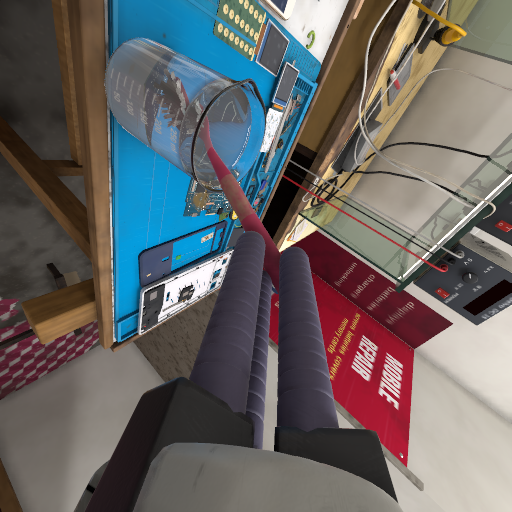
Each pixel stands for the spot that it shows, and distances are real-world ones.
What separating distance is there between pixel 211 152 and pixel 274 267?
94 millimetres

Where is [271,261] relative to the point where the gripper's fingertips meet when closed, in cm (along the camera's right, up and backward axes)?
(0.2, -0.3, 0.4)

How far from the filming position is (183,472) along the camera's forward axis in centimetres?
3.2

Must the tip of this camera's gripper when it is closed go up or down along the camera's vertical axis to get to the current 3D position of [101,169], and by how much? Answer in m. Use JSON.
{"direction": "up", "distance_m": 0.074}

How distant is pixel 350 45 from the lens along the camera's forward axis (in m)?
0.423

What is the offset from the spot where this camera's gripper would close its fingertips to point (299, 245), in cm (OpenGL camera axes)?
(23.9, 5.9, -112.1)

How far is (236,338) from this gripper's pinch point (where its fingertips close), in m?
0.079

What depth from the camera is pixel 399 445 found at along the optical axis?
699 millimetres

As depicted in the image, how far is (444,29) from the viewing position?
43.1 cm

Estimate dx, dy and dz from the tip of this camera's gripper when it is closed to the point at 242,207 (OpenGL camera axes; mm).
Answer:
(-17, 32, -5)

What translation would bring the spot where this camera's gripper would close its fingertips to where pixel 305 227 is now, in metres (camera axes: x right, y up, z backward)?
(0.158, 0.095, -0.602)

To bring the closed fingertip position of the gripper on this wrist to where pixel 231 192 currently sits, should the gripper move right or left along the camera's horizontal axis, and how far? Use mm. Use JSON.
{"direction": "left", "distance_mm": 24}

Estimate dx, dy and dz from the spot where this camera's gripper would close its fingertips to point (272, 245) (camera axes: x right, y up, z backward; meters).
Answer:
(0.002, 0.006, 0.002)

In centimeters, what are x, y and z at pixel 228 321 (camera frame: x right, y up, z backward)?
(-0.9, -2.1, -7.1)

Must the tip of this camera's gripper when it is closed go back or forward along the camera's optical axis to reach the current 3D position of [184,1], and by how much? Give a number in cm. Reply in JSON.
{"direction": "forward", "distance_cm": 2.2}

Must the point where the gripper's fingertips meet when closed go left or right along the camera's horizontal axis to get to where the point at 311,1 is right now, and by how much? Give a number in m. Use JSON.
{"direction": "right", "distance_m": 0.055}

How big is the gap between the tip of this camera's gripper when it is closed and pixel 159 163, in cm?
16.7

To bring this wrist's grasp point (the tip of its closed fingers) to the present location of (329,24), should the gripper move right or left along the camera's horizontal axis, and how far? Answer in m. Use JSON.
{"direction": "right", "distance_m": 0.089}
